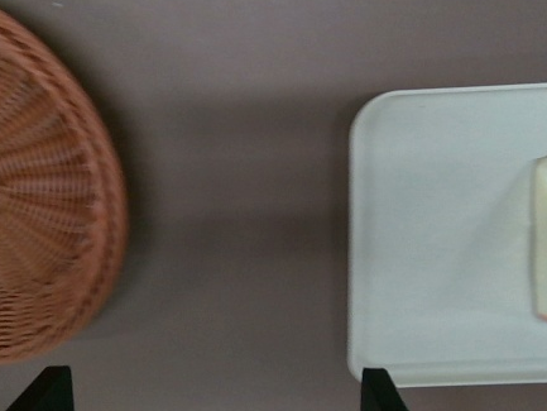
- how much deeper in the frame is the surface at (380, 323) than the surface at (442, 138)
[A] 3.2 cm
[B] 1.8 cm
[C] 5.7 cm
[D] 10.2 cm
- C
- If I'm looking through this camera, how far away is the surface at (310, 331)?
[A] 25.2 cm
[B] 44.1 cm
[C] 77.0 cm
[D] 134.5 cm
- B
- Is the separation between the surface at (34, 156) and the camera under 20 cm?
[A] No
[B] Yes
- A
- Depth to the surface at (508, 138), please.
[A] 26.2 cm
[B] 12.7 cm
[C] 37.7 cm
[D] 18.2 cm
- C
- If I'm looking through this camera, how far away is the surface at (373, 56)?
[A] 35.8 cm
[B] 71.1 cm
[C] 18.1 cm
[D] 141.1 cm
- A
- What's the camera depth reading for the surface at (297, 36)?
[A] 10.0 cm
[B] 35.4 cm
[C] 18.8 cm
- B
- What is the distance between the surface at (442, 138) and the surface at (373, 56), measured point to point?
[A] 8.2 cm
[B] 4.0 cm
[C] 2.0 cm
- A
